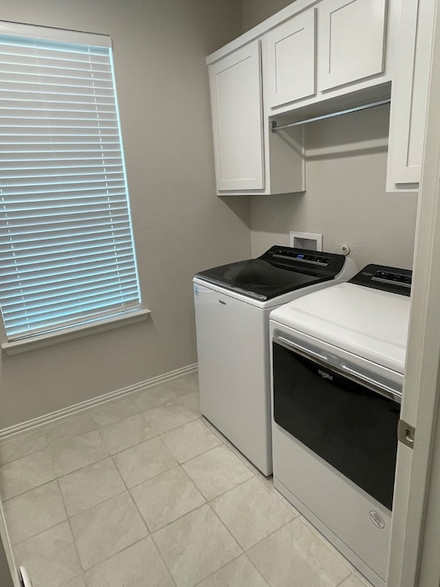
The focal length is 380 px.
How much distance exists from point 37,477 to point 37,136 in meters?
1.82

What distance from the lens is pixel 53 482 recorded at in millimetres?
1930

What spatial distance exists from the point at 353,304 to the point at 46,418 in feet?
6.44

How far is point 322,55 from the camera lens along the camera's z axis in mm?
1652

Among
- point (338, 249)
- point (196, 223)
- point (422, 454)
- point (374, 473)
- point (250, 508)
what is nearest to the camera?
point (422, 454)

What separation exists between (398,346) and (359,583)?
3.03ft

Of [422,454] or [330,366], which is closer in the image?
[422,454]

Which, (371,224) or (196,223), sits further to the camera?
(196,223)

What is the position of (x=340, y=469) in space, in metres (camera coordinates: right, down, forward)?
(0.44, 0.65, 1.43)

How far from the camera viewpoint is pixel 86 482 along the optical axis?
1.92 meters

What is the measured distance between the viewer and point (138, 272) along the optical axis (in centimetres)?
247

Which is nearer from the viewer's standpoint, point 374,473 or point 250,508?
point 374,473

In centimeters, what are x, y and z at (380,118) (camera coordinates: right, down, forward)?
(76, -83, 178)

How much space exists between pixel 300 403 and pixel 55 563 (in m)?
1.18

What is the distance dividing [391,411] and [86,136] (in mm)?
2054

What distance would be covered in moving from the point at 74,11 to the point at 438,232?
225 centimetres

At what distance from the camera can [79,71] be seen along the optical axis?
6.68ft

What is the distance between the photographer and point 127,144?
88.5 inches

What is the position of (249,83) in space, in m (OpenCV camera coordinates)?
(0.16, -1.17, 2.07)

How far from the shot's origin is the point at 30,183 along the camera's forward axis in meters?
2.03

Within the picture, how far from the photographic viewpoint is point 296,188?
224 centimetres

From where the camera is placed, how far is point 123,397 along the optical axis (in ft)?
8.55

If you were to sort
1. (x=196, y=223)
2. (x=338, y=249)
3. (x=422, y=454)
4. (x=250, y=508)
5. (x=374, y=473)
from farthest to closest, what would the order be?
1. (x=196, y=223)
2. (x=338, y=249)
3. (x=250, y=508)
4. (x=374, y=473)
5. (x=422, y=454)
